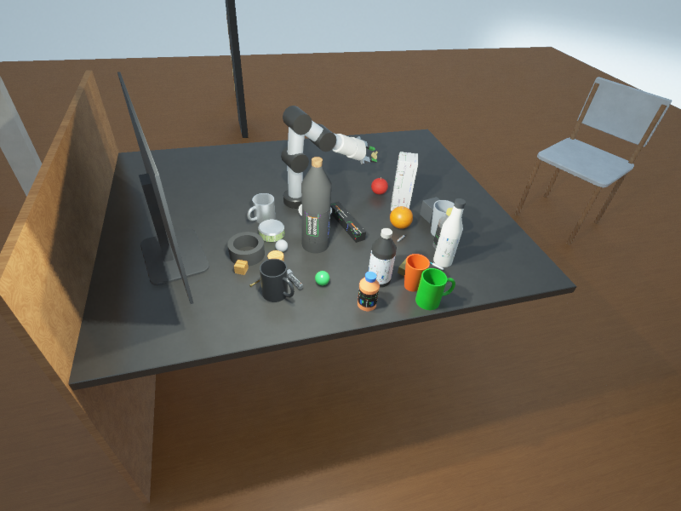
sensor-to-mug seen at [431, 292] distance: 114 centimetres
sensor-to-point [117, 182] distance: 157 centimetres
sensor-to-box seen at [404, 180] distance: 145 centimetres
sensor-to-point [660, 322] distance: 221 centimetres
